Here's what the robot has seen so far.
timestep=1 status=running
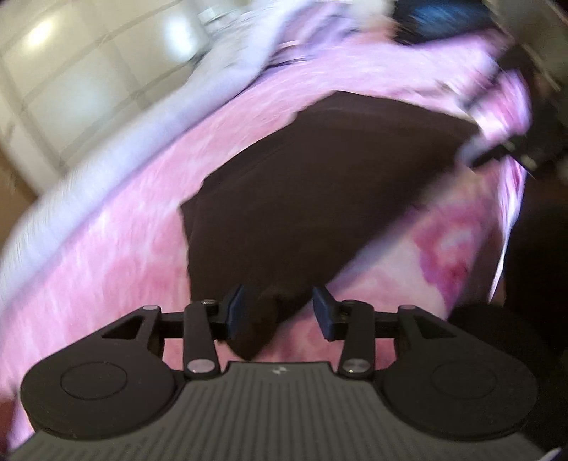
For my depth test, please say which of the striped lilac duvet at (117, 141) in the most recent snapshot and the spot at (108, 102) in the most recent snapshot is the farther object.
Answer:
the spot at (108, 102) in the most recent snapshot
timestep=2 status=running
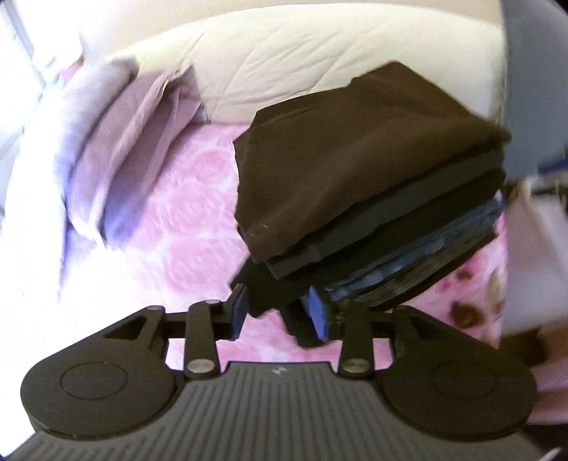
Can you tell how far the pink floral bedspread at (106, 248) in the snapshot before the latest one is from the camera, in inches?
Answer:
18.6 inches
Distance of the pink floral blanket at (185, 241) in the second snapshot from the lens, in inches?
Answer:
20.9 inches
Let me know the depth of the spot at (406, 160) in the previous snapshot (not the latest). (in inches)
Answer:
9.2 inches
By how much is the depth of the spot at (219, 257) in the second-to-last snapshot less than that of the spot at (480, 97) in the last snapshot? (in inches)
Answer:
5.1 inches
